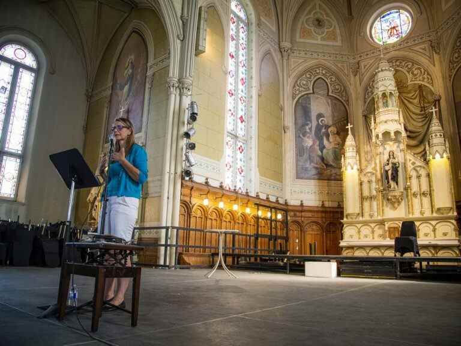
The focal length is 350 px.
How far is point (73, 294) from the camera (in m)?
2.670
